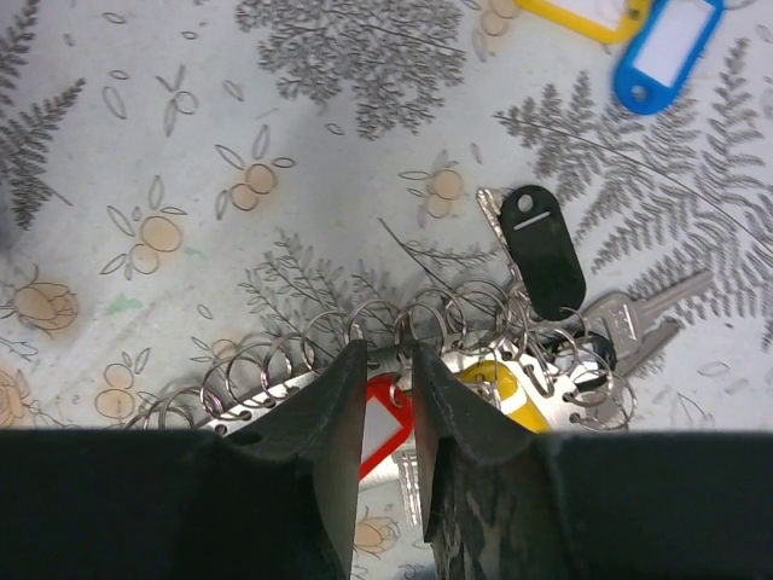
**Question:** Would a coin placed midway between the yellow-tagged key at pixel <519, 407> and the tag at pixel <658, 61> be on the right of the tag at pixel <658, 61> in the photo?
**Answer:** No.

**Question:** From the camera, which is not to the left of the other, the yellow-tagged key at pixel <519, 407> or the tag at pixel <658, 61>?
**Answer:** The tag.

